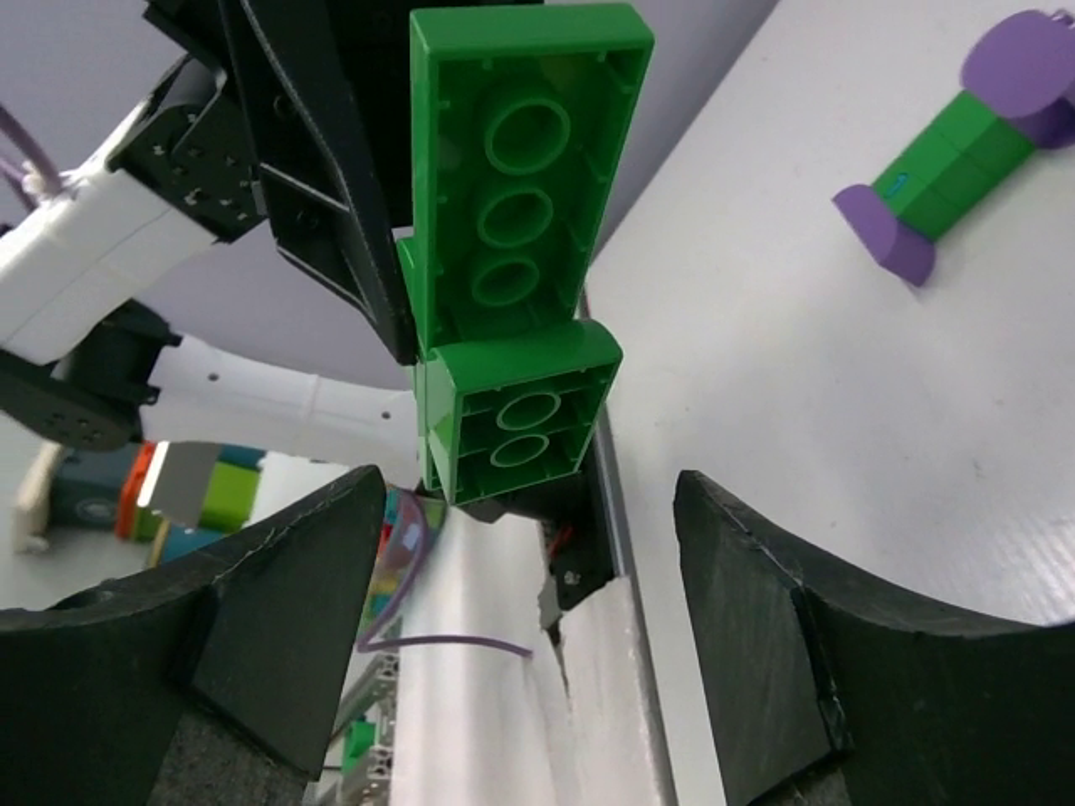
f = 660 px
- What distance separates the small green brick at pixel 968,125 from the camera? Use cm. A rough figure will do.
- 30 centimetres.
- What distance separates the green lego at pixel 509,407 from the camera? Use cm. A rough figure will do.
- 13 centimetres.
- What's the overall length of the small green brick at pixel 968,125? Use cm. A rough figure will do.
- 4 centimetres.
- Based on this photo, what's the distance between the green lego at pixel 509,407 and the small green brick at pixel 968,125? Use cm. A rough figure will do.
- 29 centimetres.
